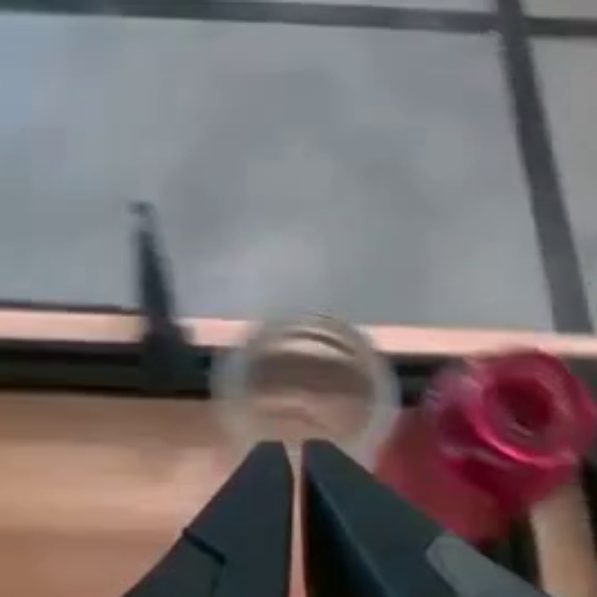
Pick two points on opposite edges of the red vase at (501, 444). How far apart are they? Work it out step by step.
Real span ≈ 4.8 cm
Edge pixels: (432, 384), (554, 490)
Apparent span = √((554 − 432)² + (490 − 384)²) = 162 px
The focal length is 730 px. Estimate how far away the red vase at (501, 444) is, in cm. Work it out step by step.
Distance from the camera = focal length × real span ÷ apparent span = 730 × 4.8 ÷ 162 = 21.6 cm
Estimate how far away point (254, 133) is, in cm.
153.7
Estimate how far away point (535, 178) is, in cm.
151.7
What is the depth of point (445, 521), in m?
0.238
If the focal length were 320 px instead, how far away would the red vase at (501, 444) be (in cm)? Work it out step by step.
Distance from the camera = focal length × real span ÷ apparent span = 320 × 4.8 ÷ 162 = 9.5 cm
